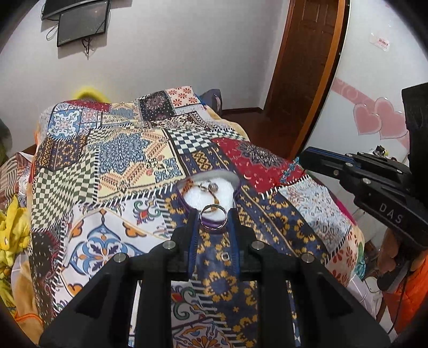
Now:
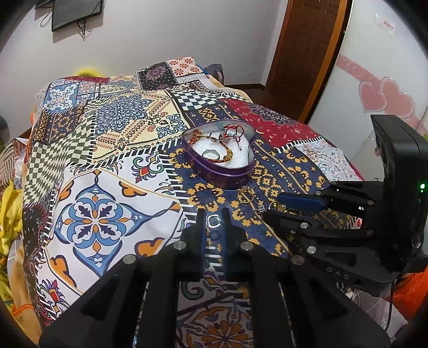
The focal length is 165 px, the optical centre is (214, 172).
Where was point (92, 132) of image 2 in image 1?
[96, 169]
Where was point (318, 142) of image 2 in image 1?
[304, 181]
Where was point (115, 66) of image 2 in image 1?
[117, 88]
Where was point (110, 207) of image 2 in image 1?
[117, 246]
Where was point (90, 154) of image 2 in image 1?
[95, 192]
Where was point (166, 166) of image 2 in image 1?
[162, 210]
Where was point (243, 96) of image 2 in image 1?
[237, 129]
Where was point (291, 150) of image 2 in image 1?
[274, 195]
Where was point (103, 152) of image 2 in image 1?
[107, 193]
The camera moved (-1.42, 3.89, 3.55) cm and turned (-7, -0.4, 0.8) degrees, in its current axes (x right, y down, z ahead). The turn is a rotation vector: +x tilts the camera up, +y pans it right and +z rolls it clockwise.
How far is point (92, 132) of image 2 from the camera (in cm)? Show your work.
Same point in image 1: (96, 169)
Lens distortion: too large to triangulate
Depth by eye ≈ 23.4 cm
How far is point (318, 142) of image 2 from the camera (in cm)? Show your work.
Same point in image 1: (304, 181)
Lens distortion: too large to triangulate
Depth by eye ≈ 28.1 cm
